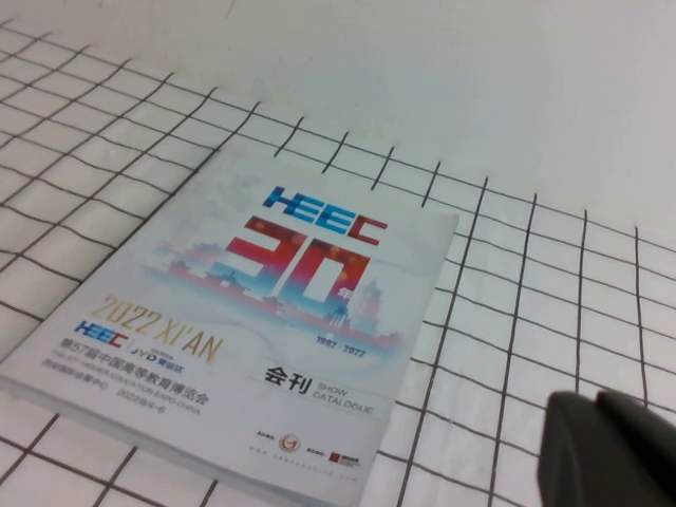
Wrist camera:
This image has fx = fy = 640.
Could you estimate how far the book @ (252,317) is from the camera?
42.5 cm
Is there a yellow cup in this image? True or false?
false
